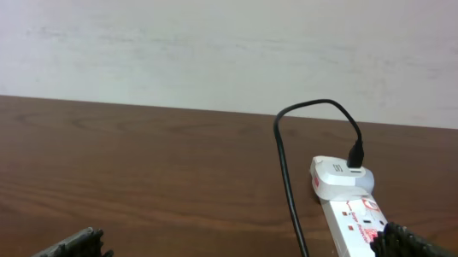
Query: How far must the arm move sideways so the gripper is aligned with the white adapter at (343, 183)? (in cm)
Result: 12.9 cm right.
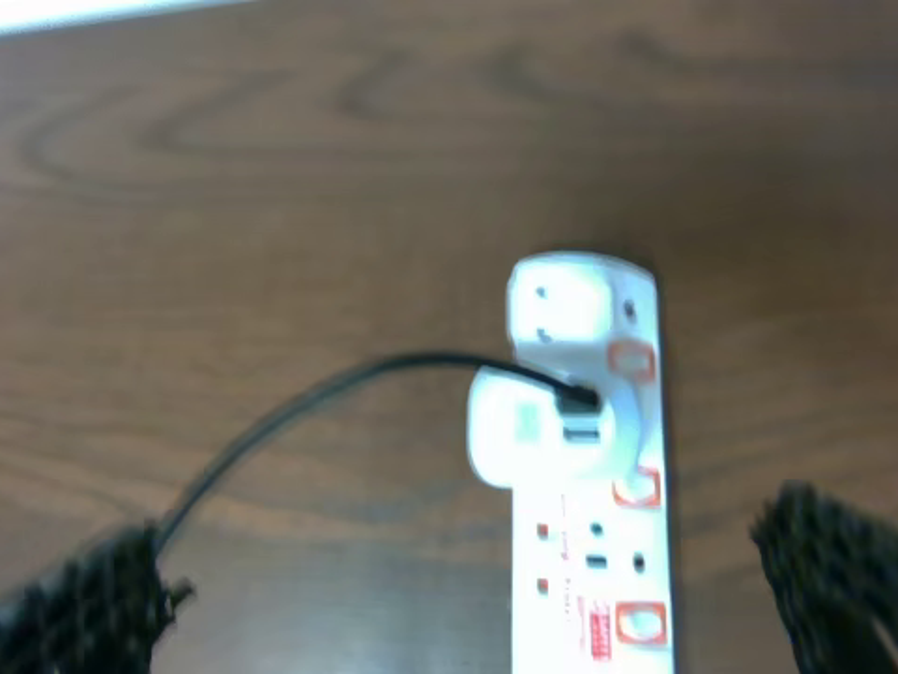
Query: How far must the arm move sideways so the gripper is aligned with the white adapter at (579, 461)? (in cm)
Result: 5.4 cm right.
